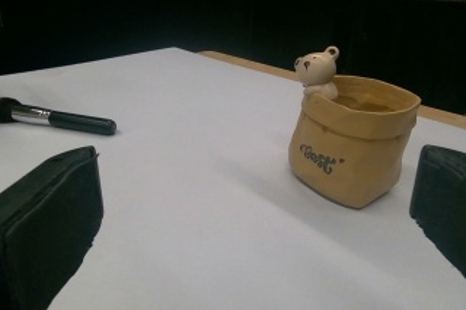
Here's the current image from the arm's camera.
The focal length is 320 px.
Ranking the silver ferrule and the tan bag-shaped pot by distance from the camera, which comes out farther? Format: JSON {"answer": "silver ferrule"}
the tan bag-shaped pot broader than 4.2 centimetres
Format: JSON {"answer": true}
